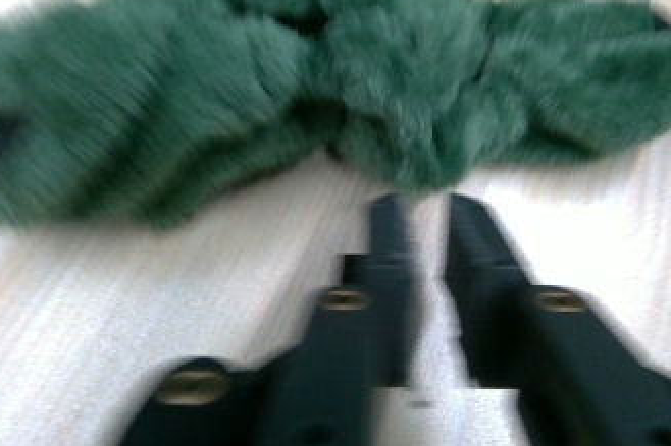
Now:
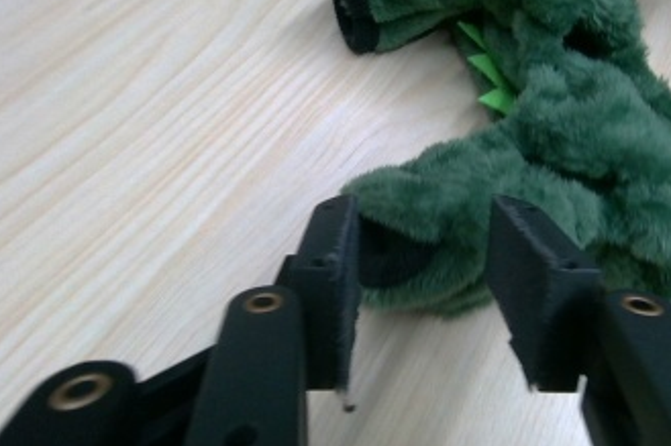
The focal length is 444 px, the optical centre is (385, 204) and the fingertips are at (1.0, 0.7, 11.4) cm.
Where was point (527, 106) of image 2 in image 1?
out of view
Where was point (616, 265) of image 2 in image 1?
[352, 132]
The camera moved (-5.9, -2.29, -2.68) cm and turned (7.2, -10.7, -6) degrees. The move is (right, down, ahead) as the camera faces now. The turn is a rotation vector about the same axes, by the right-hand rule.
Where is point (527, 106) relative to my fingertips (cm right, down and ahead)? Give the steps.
Match in image 1: out of view, so can't triangulate
Estimated depth ≈ 14.2 cm
Right of the camera = (x - centre x) · depth / focal length = (527 - 385) · 14.2 / 444 = 4.5 cm
Down from the camera = (y - centre y) · depth / focal length = (106 - 204) · 14.2 / 444 = -3.1 cm
Offset = (right, down, depth) - fingertips = (4.5, -3.1, 14.2) - (1.0, 0.7, 11.4) = (3.5, -3.8, 2.8) cm
Between the fingers? no
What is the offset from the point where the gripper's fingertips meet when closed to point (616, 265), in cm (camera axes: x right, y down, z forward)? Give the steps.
Match in image 1: (352, 132)
Lens distortion: small
With the camera's turn undone = (352, 132) rotated by (-7.2, 10.7, 6) degrees = (440, 190)
Parallax in x = 440 - 616 = -176 px
Pixels from centre = 440 - 385 = 55 px
Depth = (focal length · move right - pixels from centre · move ahead) / parallax = (444 · (-5.9) - 55 · (-2.68)) / (-176) = (-2619.6 - (-147.4)) / (-176) = -2472.2 / (-176) = 14.0 cm
Right of the camera = (x - centre x) · depth / focal length = (616 - 385) · 14.0 / 444 = 7.3 cm
Down from the camera = (y - centre y) · depth / focal length = (265 - 204) · 14.0 / 444 = 1.9 cm
Offset = (right, down, depth) - fingertips = (7.3, 1.9, 14.0) - (1.0, 0.7, 11.4) = (6.3, 1.2, 2.6) cm
Between the fingers? no
